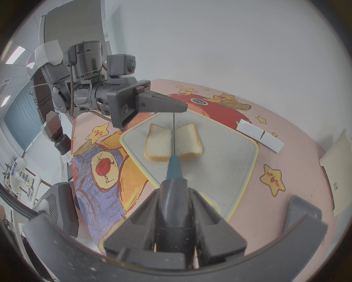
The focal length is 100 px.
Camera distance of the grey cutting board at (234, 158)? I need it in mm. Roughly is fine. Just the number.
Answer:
156
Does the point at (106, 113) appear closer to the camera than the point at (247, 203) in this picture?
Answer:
no
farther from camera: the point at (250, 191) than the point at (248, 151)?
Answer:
no
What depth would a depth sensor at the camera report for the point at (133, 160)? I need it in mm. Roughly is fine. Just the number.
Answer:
168
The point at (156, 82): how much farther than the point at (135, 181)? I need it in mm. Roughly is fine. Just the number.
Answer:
386
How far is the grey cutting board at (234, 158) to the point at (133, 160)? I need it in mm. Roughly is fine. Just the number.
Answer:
189
